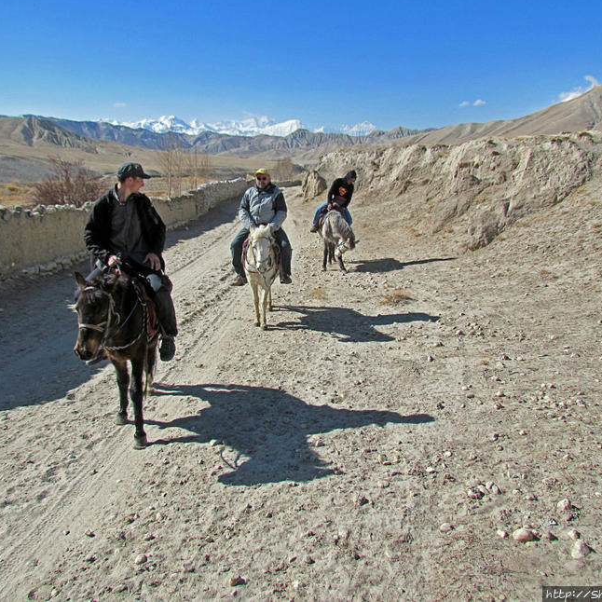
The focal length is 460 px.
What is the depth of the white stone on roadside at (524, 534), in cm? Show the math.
Endpoints: (512, 537), (535, 532)
Actual span ≈ 15.3 cm
Apparent span = √((535 − 512)² + (537 − 532)²) = 24 px
Distance = focal length × actual span ÷ apparent span = 460 × 15.3 ÷ 24 = 293.2 cm
